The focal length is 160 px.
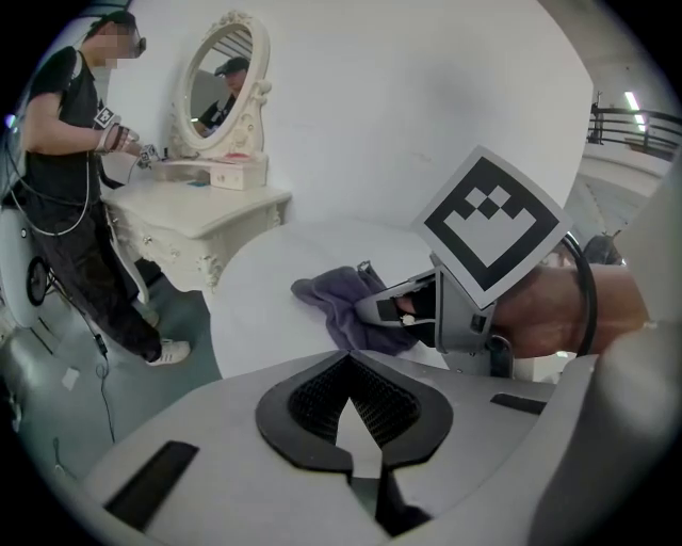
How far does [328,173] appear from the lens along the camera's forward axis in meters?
0.547

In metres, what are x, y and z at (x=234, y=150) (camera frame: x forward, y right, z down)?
(0.482, -0.442, -0.486)

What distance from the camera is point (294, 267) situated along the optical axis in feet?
0.813

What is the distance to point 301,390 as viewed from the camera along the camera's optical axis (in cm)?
6.0

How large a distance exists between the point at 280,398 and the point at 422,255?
0.455 metres

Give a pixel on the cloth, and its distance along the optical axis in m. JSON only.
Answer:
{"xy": [333, 303], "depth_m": 0.174}

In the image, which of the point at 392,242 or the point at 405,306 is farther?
the point at 392,242

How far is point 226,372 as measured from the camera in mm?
109

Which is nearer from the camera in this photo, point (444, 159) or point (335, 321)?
point (335, 321)

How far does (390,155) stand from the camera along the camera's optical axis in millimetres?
480

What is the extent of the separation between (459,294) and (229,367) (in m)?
0.184

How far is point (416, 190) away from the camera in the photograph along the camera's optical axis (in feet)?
1.733

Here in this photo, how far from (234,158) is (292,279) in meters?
0.527

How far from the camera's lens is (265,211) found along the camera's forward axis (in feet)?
1.699

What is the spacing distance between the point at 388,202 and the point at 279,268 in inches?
19.52

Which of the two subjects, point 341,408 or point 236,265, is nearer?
point 341,408

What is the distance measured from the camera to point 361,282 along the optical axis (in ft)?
0.655

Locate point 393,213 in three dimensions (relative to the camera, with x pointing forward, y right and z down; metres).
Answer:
(0.589, 0.188, -0.224)
